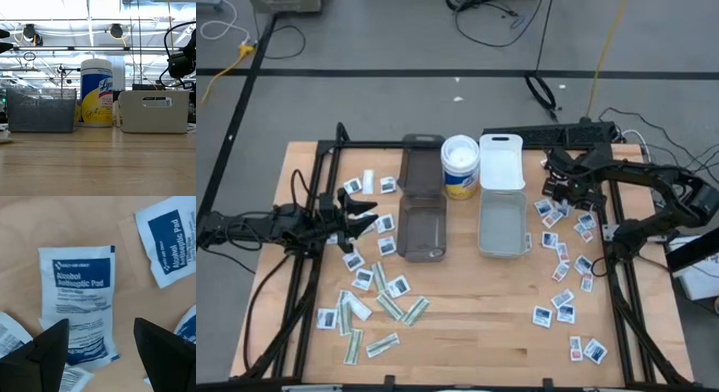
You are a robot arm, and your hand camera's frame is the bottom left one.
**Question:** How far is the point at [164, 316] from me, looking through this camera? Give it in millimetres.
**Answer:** Roughly 129 millimetres.

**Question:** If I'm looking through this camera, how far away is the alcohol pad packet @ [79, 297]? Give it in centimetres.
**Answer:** I'd say 11.4 centimetres.

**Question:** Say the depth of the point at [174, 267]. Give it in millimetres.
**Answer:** Maybe 119 millimetres.

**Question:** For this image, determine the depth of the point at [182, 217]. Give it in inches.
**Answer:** I'd say 4.3 inches.

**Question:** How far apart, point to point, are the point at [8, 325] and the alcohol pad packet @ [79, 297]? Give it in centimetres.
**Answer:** Around 5.3 centimetres.

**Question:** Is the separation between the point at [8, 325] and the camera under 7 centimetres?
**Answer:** No

